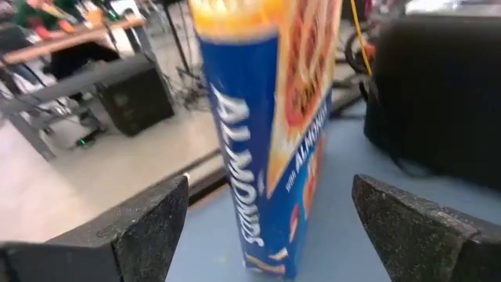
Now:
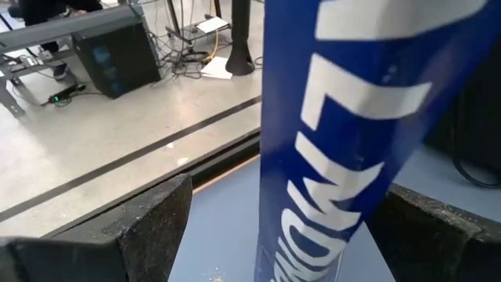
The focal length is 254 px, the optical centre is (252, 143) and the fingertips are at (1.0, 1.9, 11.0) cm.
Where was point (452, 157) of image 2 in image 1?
[390, 153]
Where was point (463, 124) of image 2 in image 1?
[393, 130]
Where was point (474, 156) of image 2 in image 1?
[408, 154]
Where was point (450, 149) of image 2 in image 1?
[386, 147]
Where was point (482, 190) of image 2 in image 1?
[416, 182]
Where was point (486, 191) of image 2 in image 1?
[419, 182]
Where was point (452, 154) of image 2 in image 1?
[389, 151]
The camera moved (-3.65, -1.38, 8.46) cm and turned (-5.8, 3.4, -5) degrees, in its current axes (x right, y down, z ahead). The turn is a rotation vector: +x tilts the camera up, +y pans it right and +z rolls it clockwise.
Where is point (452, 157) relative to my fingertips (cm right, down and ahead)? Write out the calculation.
Same point in image 1: (390, 153)
Lens distortion: small
Corrected for the turn = (390, 153) rotated by (5.8, -3.4, 5) degrees = (371, 138)
Shift in x = 371 - 452 = -81 px
Pixels from centre = 371 - 252 = 119 px
Depth = (focal length * move right - pixels from centre * move ahead) / shift = (254 * (-3.65) - 119 * 8.46) / (-81) = (-927.1 - 1006.74) / (-81) = -1933.84 / (-81) = 23.9 cm
Right of the camera: about 19.1 cm
Down from the camera: about 1.3 cm
From the fingertips = (right, down, depth) - fingertips = (19.1, 1.3, 23.9) - (1.0, 1.9, 11.0) = (18.1, -0.6, 12.9) cm
Between the fingers? no
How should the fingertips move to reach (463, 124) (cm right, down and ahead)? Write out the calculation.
Same point in image 1: (393, 130)
Lens distortion: small
Corrected for the turn = (393, 130) rotated by (5.8, -3.4, 5) degrees = (377, 116)
Shift in x = 377 - 463 = -86 px
Pixels from centre = 377 - 252 = 125 px
Depth = (focal length * move right - pixels from centre * move ahead) / shift = (254 * (-3.65) - 125 * 8.46) / (-86) = (-927.1 - 1057.5) / (-86) = -1984.6 / (-86) = 23.1 cm
Right of the camera: about 19.4 cm
Down from the camera: about -1.8 cm
From the fingertips = (right, down, depth) - fingertips = (19.4, -1.8, 23.1) - (1.0, 1.9, 11.0) = (18.4, -3.7, 12.1) cm
Between the fingers? no
